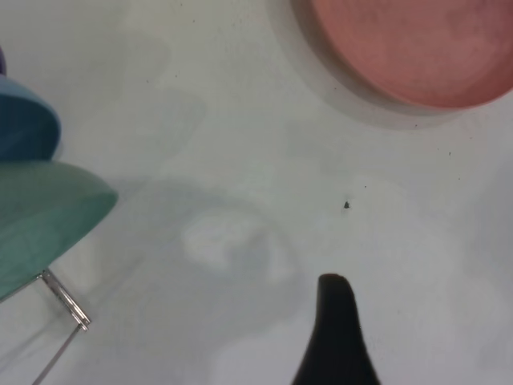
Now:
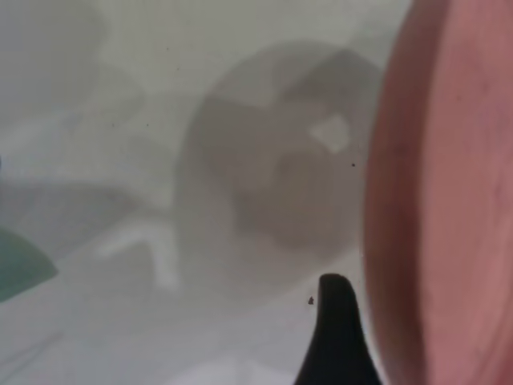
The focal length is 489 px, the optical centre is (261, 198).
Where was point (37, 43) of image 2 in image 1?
[71, 28]
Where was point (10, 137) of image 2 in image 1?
[68, 111]
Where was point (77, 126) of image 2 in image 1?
[118, 91]
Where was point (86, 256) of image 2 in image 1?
[148, 196]
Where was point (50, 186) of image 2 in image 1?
[108, 144]
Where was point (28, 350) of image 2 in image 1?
[119, 275]
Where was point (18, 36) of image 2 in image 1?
[55, 26]
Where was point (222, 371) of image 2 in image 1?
[277, 274]
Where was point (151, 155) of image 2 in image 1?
[182, 104]
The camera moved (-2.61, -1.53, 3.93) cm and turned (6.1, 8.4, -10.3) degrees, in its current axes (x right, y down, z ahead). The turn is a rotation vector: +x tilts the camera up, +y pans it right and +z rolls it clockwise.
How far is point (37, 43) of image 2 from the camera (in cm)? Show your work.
In image 1: (71, 28)
Lens distortion: small
Corrected for the turn = (71, 28) rotated by (-6.1, -8.4, 10.3) degrees = (23, 37)
Disparity in x = 23 - 37 = -14 px
Pixels from centre = 23 - 261 = -238 px
Depth = (focal length · move right - pixels from centre · move ahead) / disparity = (489 · (-2.61) - (-238) · 3.93) / (-14) = (-1276.29 - (-935.34)) / (-14) = -340.95 / (-14) = 24.4 cm
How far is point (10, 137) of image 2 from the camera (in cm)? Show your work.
In image 1: (68, 111)
Lens distortion: small
Corrected for the turn = (68, 111) rotated by (-6.1, -8.4, 10.3) degrees = (0, 118)
Disparity in y = 118 - 137 = -19 px
Pixels from centre = 118 - 198 = -80 px
Depth = (focal length · move down - pixels from centre · move ahead) / disparity = (489 · (-1.53) - (-80) · 3.93) / (-19) = (-748.17 - (-314.4)) / (-19) = -433.77 / (-19) = 22.8 cm
